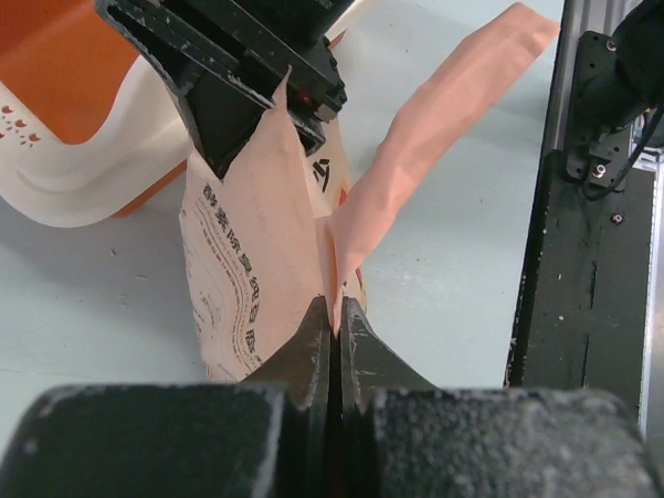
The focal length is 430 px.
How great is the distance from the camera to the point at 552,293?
1.416 ft

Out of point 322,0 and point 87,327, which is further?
point 87,327

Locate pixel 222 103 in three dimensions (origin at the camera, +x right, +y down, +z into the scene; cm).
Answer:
(-4.9, -6.5, 19.2)

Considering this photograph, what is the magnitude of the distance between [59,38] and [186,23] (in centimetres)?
40.7

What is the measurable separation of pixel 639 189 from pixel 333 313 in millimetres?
491

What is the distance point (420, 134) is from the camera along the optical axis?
0.106m

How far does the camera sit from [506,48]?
0.104m

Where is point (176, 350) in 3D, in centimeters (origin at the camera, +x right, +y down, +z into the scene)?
(-14.0, 9.2, 39.1)

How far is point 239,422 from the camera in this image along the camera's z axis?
0.109 feet

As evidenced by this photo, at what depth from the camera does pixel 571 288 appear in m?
0.434

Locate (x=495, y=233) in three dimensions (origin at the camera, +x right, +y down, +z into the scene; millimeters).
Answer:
(171, -16, 446)

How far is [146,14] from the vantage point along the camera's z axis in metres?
0.146

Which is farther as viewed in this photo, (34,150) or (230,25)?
(34,150)

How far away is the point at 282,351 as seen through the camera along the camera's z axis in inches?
3.88

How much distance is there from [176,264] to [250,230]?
240 mm

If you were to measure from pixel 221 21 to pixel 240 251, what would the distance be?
0.099 m

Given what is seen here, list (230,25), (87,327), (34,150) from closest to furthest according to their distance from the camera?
(230,25), (34,150), (87,327)

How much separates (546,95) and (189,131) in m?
0.450

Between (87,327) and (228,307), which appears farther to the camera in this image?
(87,327)

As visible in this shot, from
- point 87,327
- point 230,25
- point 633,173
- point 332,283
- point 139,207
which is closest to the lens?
point 332,283

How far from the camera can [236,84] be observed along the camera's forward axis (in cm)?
17.2

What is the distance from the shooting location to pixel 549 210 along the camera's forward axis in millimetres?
455

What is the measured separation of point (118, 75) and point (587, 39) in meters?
0.534
